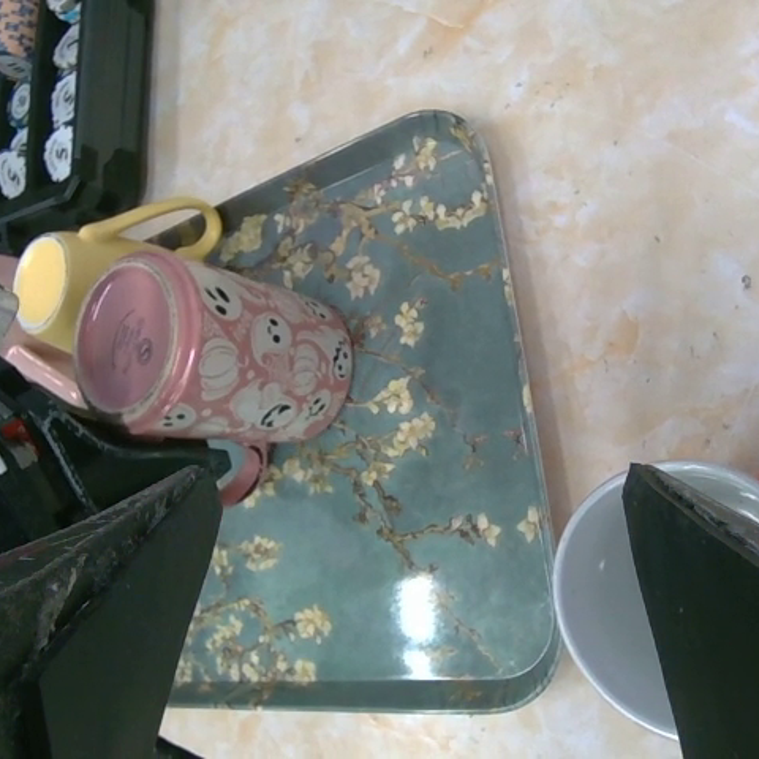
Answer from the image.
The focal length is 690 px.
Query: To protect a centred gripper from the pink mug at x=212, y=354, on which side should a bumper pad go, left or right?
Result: left
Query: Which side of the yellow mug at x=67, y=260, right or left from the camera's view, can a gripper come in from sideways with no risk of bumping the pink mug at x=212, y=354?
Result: left
